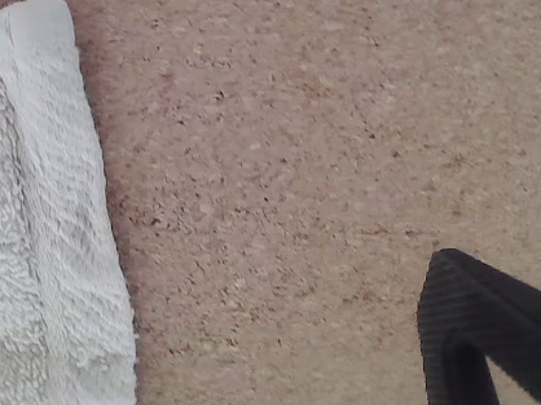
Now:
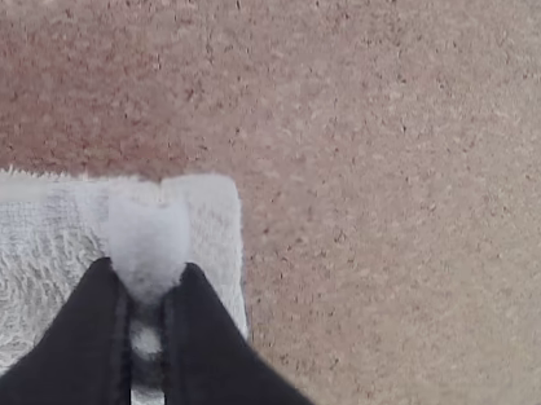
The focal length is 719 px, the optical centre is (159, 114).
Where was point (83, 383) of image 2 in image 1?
on the gripper
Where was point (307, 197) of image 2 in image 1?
out of view
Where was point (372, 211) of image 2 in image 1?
out of view
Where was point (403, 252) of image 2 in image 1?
out of view
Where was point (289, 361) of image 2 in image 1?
out of view
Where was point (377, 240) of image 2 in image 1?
out of view
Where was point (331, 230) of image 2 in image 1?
out of view
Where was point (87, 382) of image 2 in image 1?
on the gripper
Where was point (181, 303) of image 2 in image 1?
on the gripper
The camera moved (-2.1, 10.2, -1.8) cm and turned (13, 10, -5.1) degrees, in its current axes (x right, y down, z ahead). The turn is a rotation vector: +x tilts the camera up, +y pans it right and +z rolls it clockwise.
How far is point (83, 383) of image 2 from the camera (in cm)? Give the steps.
Match in image 1: it moves with the camera, so can't triangulate
Depth ≈ 5.7 cm
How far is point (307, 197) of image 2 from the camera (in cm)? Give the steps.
Match in image 1: out of view, so can't triangulate
Depth ≈ 14.8 cm
